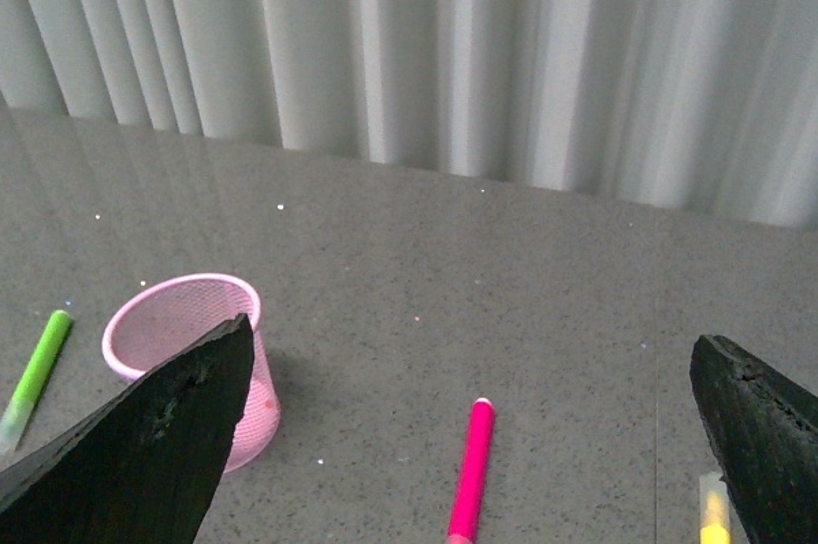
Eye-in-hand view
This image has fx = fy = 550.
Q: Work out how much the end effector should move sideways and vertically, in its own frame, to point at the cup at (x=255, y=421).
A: Left by 12.1 centimeters, then down by 21.8 centimeters
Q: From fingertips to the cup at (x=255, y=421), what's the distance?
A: 29.8 centimeters
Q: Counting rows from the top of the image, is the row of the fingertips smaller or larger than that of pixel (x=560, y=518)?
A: Smaller
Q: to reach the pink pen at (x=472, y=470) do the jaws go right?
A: Yes
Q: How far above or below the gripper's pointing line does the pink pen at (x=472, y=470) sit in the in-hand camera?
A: Down by 23.5 centimeters
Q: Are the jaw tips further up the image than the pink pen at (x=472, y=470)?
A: Yes
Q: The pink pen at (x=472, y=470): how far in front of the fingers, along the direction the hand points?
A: 14.1 centimeters
